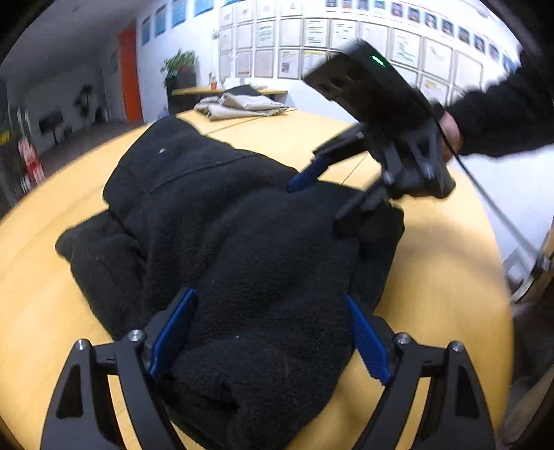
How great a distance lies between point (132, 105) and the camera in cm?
337.1

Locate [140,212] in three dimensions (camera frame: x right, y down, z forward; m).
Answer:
(-0.125, -0.024, 0.176)

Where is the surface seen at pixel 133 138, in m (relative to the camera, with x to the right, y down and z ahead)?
(-0.514, -0.373, 0.610)

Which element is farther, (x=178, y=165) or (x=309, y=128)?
(x=309, y=128)

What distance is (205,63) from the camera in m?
1.88

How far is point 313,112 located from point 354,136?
1.77m

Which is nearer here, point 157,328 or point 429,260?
point 157,328

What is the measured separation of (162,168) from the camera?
19.3 cm

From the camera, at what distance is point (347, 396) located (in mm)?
138

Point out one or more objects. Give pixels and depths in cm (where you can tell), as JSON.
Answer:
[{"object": "black fleece garment", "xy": [242, 242]}, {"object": "folded beige garment", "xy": [239, 105], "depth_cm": 69.6}, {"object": "yellow wooden table", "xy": [432, 277], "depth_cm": 23.0}]

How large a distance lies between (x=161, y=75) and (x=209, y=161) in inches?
152.64

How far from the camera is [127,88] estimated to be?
2.98 m

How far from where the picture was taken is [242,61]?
5.358 feet

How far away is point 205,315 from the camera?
11.0cm

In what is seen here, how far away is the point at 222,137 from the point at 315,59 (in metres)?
1.49

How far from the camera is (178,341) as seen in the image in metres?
0.09

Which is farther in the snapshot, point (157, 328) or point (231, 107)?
point (231, 107)

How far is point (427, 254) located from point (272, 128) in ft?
1.84
